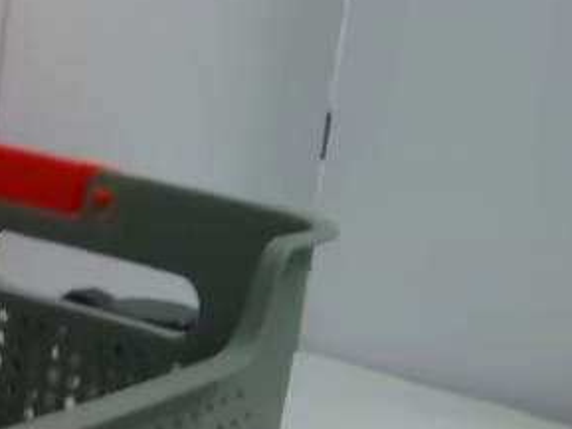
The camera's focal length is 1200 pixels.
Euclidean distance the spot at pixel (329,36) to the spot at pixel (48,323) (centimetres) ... 49.3
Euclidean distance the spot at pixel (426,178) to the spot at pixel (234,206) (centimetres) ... 49.7
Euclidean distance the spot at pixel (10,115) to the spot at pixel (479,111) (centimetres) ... 41.3
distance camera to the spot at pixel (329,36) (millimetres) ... 967
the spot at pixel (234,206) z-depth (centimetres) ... 48.2
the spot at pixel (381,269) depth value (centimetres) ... 98.1
